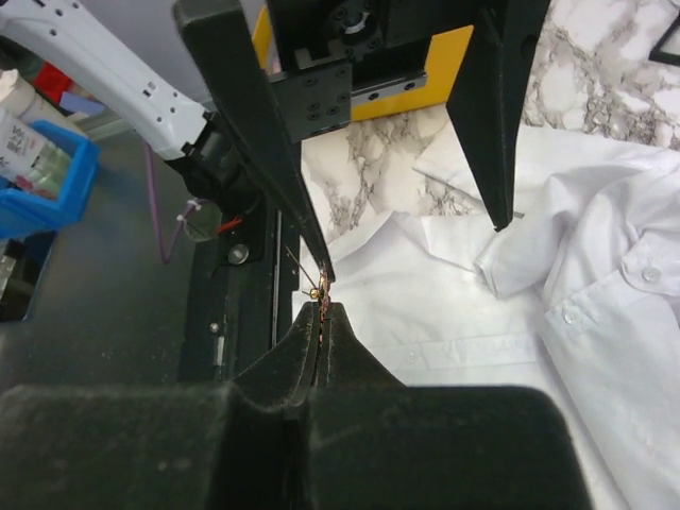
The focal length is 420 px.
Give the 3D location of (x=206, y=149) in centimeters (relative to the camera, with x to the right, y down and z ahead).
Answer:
(-15.5, -12.3, 47.4)

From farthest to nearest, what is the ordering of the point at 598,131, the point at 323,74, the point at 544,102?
the point at 544,102, the point at 598,131, the point at 323,74

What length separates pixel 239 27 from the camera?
0.129m

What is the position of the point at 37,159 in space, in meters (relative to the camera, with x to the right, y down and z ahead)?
(-0.486, -0.155, 0.656)

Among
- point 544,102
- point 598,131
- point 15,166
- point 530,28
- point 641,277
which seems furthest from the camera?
point 15,166

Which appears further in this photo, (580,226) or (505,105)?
(580,226)

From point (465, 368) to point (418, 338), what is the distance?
5.6cm

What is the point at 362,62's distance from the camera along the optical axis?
20.3cm

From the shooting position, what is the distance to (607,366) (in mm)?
308

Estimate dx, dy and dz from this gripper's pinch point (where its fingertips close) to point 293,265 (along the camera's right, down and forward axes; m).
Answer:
(-0.056, -0.010, 0.382)

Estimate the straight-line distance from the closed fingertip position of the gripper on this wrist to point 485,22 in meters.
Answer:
0.131

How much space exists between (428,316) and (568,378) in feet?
0.478

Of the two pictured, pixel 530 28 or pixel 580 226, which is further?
pixel 580 226

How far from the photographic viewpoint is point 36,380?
0.589 m

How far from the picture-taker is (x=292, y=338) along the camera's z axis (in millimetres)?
107

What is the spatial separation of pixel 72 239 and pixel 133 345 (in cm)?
27.5

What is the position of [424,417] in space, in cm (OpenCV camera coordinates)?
(0.6, 1.2, 3.2)

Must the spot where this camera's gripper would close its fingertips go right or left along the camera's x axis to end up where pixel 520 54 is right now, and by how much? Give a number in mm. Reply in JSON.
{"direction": "right", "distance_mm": 77}

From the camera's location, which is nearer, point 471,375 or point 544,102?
point 471,375

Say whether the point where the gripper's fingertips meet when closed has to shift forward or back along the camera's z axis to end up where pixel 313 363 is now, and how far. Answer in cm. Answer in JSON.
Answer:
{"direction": "back", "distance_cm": 5.8}

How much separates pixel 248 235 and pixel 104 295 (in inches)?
9.74

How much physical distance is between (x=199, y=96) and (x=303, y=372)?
2.644 feet

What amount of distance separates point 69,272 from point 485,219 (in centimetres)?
63.8

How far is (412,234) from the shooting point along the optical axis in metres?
0.482

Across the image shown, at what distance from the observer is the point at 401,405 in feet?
0.108

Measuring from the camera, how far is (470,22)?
0.577ft

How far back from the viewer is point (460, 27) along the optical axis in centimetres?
17.7
